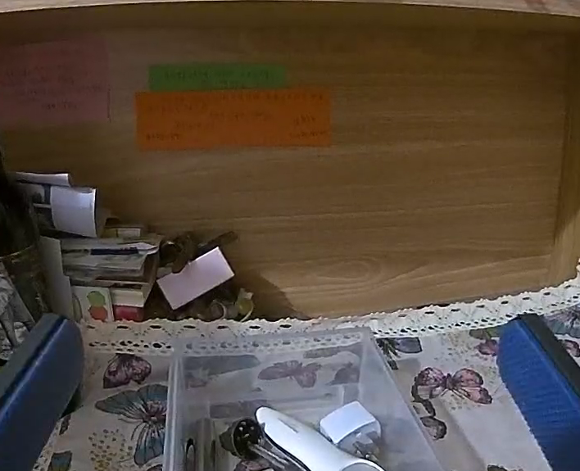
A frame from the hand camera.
**Tell me the distance between the camera and the spot at [394, 65]. Answer in millimetres.**
Roughly 525 mm

**What's the distance to the spot at [118, 76] from the camera position, in millimetres?**
Roughly 489 mm

**Estimate how far from the lens the spot at [542, 413] is. Answer in millimetres.**
Roughly 89 mm

**Looking at this photo, what's the depth of the spot at [352, 275], in millimetres?**
Roughly 599 mm

**Is the spot at [154, 269] farther from the camera than the spot at [516, 435], or is it the other way around?**
The spot at [154, 269]

